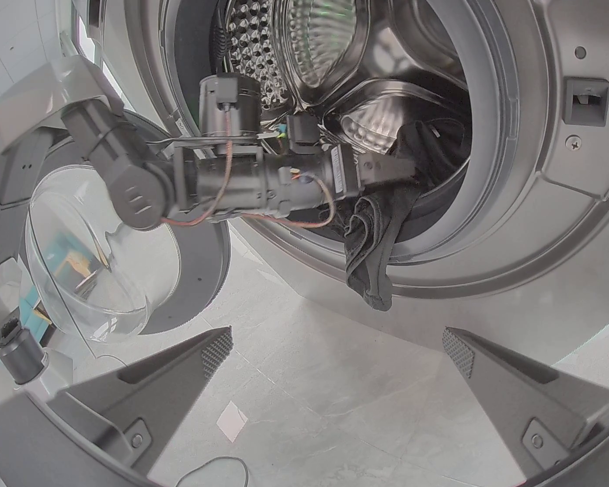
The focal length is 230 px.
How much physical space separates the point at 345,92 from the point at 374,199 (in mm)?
313

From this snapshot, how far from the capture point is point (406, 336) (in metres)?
0.413

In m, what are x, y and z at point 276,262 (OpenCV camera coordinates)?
(-0.060, 0.041, 0.484)

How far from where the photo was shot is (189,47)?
0.535ft

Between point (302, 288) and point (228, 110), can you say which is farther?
point (302, 288)

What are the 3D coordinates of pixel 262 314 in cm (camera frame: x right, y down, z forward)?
(-12.8, 21.7, 68.8)

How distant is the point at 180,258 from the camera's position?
1.185ft

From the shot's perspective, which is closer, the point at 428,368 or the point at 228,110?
the point at 228,110

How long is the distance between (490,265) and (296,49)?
0.499 meters

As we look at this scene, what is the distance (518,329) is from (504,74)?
10.40 inches

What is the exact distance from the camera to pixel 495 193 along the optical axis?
3.96 inches

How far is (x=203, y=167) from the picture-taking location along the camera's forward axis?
0.174m

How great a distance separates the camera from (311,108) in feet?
1.547

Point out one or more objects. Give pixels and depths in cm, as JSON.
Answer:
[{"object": "door lip", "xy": [440, 262], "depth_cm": 17.8}]

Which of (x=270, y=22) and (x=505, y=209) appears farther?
(x=270, y=22)

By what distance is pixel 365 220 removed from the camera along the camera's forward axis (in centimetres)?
21.0

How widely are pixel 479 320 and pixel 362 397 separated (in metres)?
0.313

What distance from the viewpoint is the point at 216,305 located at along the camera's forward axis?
823 mm
